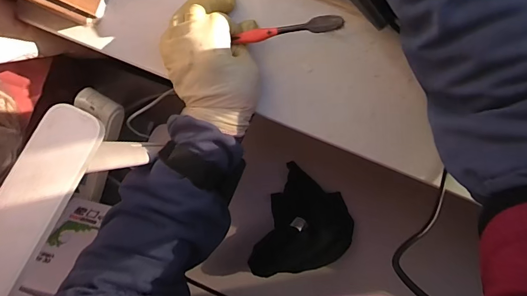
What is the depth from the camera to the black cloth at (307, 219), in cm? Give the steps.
Edge pixels: (294, 161), (254, 275)
Actual size across the view ≈ 17.4 cm
Size in pixels = √((294 − 254)² + (275 − 161)²) = 121 px
Focal length ≈ 370 px
Distance = focal length × actual size ÷ size in pixels = 370 × 17.4 ÷ 121 = 53.2 cm
